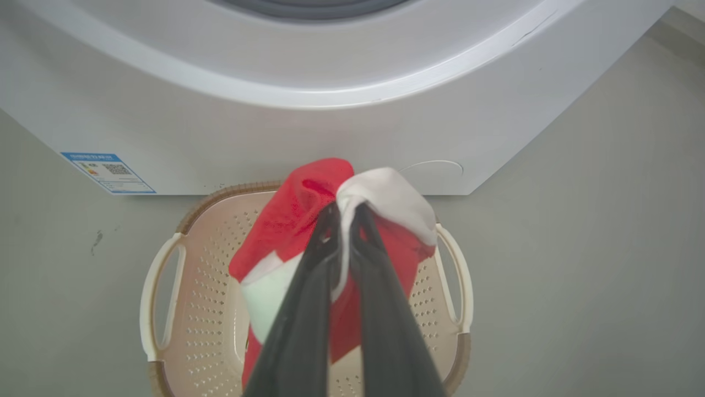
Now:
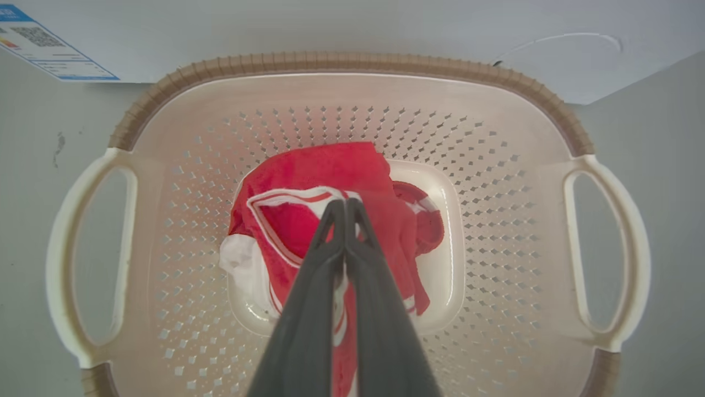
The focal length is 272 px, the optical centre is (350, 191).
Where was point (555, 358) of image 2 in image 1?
[443, 351]
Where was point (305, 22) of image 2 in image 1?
[286, 163]
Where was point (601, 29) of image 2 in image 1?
[442, 160]
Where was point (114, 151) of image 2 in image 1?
[179, 234]
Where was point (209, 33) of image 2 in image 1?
[230, 168]
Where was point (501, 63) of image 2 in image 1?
hidden
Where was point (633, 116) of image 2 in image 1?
[504, 201]
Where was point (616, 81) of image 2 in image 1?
[472, 183]
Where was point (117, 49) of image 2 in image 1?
[166, 176]
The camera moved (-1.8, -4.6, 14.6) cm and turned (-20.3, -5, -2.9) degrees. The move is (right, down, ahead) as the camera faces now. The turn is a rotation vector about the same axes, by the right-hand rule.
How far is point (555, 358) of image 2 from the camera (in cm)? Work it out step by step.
Same point in image 1: (443, 351)
Lens distortion: too large to triangulate
Depth by eye ≈ 17.9 cm
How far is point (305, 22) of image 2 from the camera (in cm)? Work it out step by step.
Same point in image 1: (286, 163)
Lens distortion: small
Corrected for the turn = (286, 163) rotated by (20.3, 5, 2.9) degrees = (310, 56)
Shift in y = 56 − 22 = 34 px
Pixels from centre = 56 − 191 = -135 px
Depth = (focal length × move down − pixels from centre × move ahead) ÷ shift = (272 × (-4.6) − (-135) × 14.6) ÷ 34 = (-1251.2 − (-1971)) ÷ 34 = 719.8 ÷ 34 = 21.2 cm
